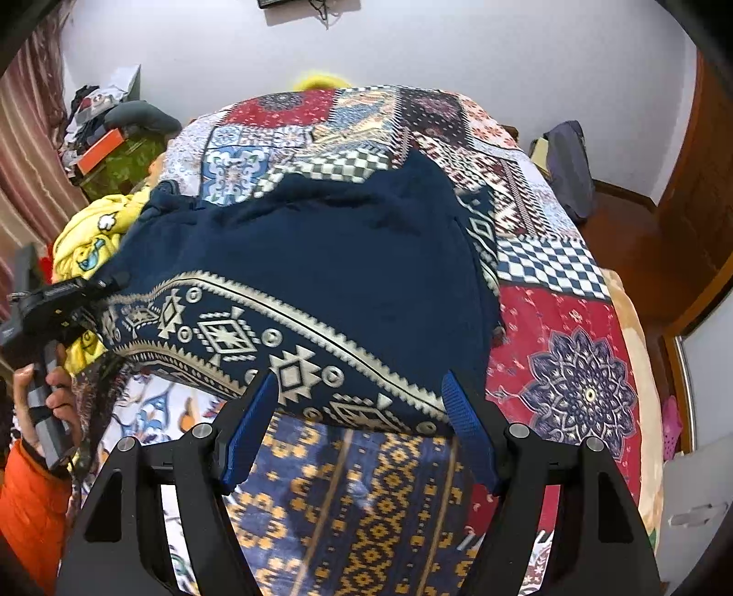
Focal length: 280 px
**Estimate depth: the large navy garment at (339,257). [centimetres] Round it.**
The camera is 20 cm from the large navy garment at (339,257).

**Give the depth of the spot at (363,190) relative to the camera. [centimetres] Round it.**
Roughly 23 cm.

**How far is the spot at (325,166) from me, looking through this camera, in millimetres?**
Estimated at 358 mm.

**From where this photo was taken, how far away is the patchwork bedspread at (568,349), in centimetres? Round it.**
Close to 18 cm.

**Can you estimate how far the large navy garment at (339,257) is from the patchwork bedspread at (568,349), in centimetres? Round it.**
My estimate is 20 cm.

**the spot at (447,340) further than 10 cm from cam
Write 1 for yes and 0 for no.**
1

